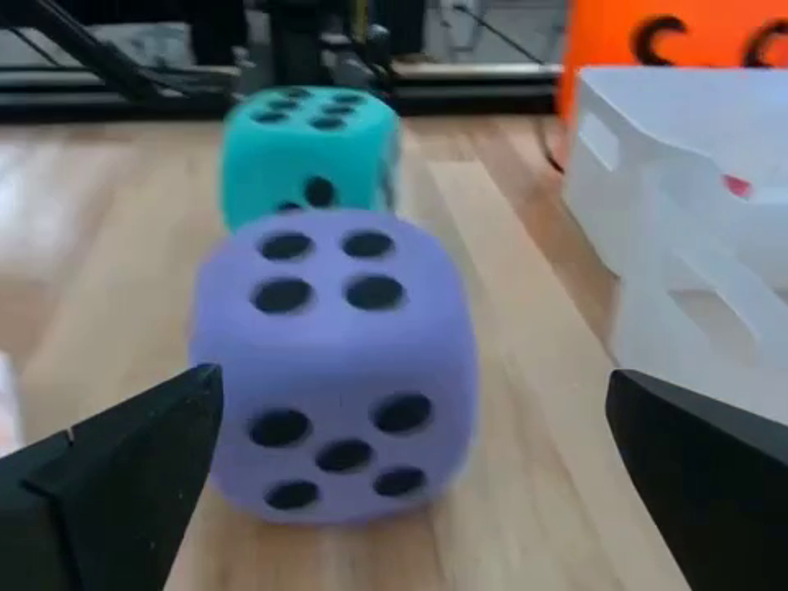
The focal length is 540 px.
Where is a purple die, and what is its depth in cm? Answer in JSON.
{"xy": [332, 327], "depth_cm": 14.1}
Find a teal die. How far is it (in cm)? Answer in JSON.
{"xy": [311, 142], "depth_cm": 23.9}
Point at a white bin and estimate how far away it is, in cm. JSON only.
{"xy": [778, 128], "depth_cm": 35.4}
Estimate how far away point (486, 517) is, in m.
0.182
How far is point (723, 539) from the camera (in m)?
0.077
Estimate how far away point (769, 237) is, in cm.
26.4
